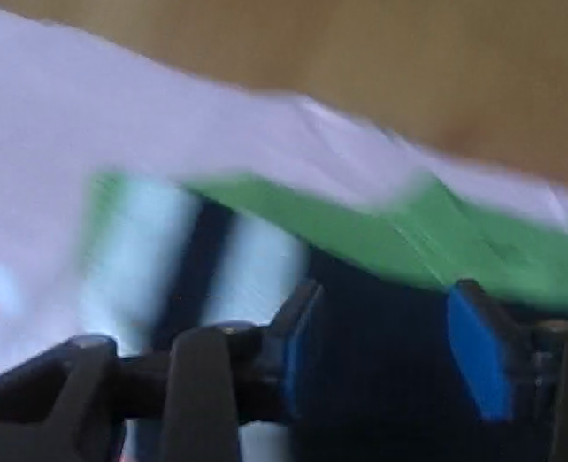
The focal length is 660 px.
Is the spot at (x=215, y=33) more than 30 inches from where the picture was taken?
Options: No | Yes
Answer: No
Along the viewing direction, how far away is the spot at (x=409, y=288)?
Options: 5.4 inches | 3.0 inches | 9.8 inches
Answer: 9.8 inches
Give the depth of the spot at (x=302, y=257) relative to the camera.
Options: 9.0 inches | 32.6 inches | 17.1 inches | 62.0 inches
Answer: 9.0 inches
